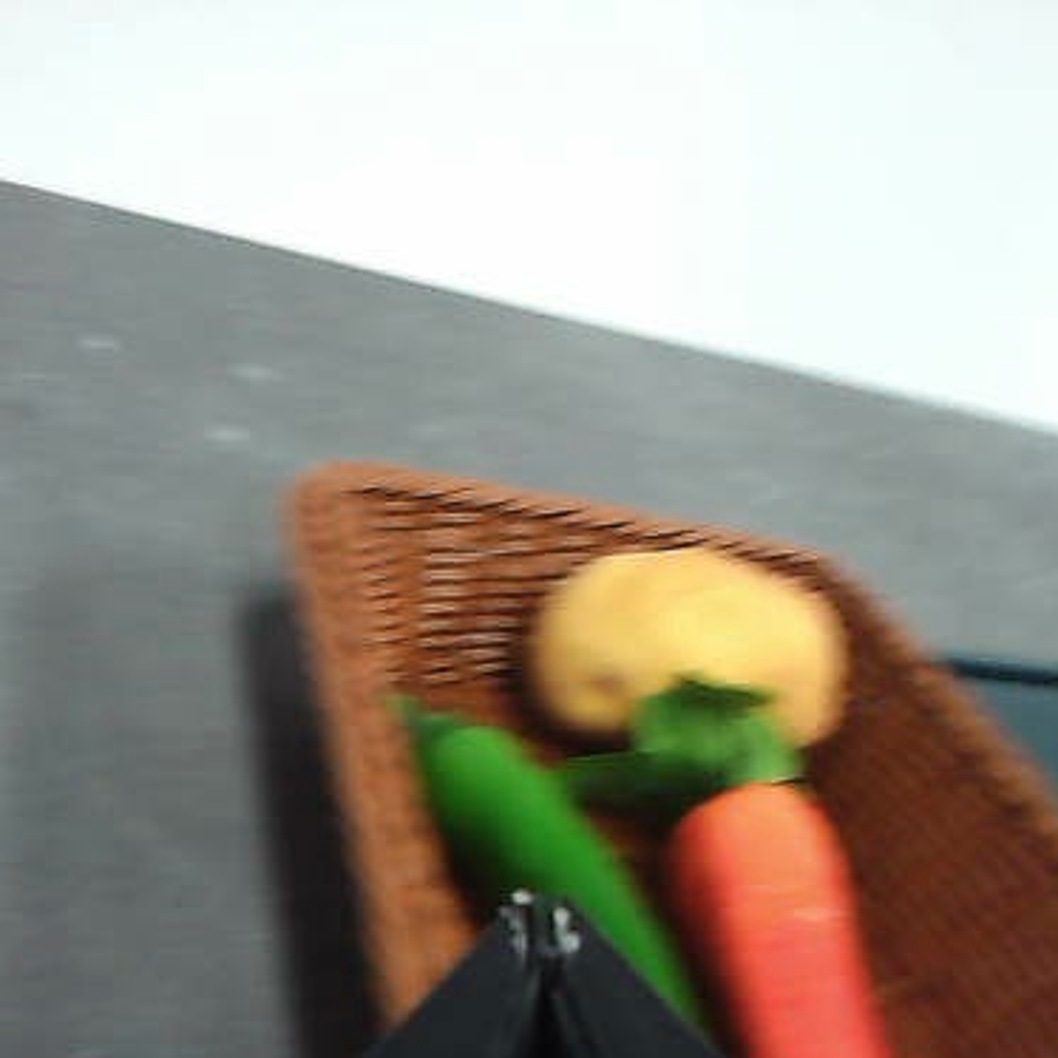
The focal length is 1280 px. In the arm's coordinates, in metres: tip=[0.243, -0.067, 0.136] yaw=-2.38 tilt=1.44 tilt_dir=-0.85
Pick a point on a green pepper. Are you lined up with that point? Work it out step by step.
Green pepper: at (511, 823)
Going straight down, the gripper lands: below the picture
Gap right in the picture: about 0.019 m
Gap up in the picture: about 0.139 m
Picture right, in the arm's axes = (cos(yaw), sin(yaw)) = (cos(-2.38), sin(-2.38)) = (-0.724, -0.690)
Picture up, in the arm's axes = (-sin(yaw), cos(yaw)) = (0.690, -0.724)
Move = gap right * picture right + gap up * picture up = 0.019 * (-0.724, -0.690) + 0.139 * (0.690, -0.724) = (0.082, -0.114) m
New position = tip + move = (0.243, -0.067) + (0.082, -0.114) = (0.325, -0.181) m
Length of the move = sqrt(0.082^2 + (-0.114)^2) = 0.140 m
Lined up (within 0.02 m)? 0.140 >= 0.02, so no
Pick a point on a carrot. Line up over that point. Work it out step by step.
Carrot: at (758, 872)
Going straight down, the gripper lands: below the picture
Gap right in the picture: about 0.078 m
Gap up in the picture: about 0.138 m
Picture right, in the arm's axes = (cos(yaw), sin(yaw)) = (cos(-2.38), sin(-2.38)) = (-0.724, -0.690)
Picture up, in the arm's axes = (-sin(yaw), cos(yaw)) = (0.690, -0.724)
Move = gap right * picture right + gap up * picture up = 0.078 * (-0.724, -0.690) + 0.138 * (0.690, -0.724) = (0.039, -0.154) m
New position = tip + move = (0.243, -0.067) + (0.039, -0.154) = (0.282, -0.221) m
Length of the move = sqrt(0.039^2 + (-0.154)^2) = 0.159 m
Already lined up (within 0.02 m)? 0.159 >= 0.02, so no
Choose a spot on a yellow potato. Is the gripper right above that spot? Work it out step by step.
Yellow potato: at (639, 622)
Going straight down, the gripper lands: below the picture
Gap right in the picture: about 0.047 m
Gap up in the picture: about 0.213 m
Picture right, in the arm's axes = (cos(yaw), sin(yaw)) = (cos(-2.38), sin(-2.38)) = (-0.724, -0.690)
Picture up, in the arm's axes = (-sin(yaw), cos(yaw)) = (0.690, -0.724)
Move = gap right * picture right + gap up * picture up = 0.047 * (-0.724, -0.690) + 0.213 * (0.690, -0.724) = (0.113, -0.187) m
New position = tip + move = (0.243, -0.067) + (0.113, -0.187) = (0.356, -0.254) m
Length of the move = sqrt(0.113^2 + (-0.187)^2) = 0.218 m
Lined up (within 0.02 m)? 0.218 >= 0.02, so no
